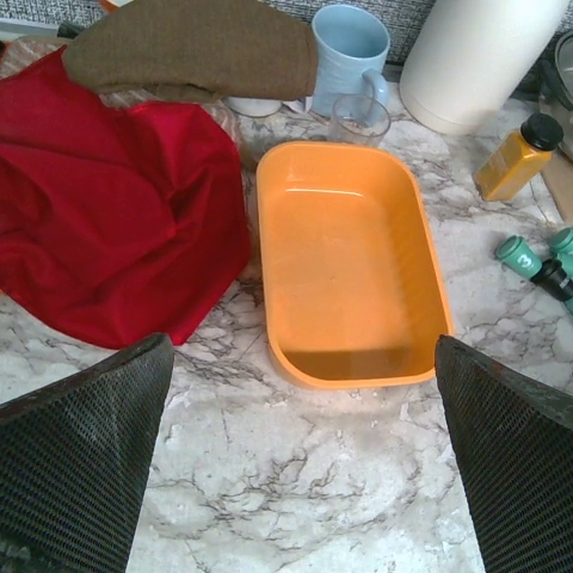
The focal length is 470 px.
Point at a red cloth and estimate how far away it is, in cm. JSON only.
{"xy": [100, 214], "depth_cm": 38.1}
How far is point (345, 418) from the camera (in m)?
0.418
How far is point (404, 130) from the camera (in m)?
0.592
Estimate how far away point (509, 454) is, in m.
0.093
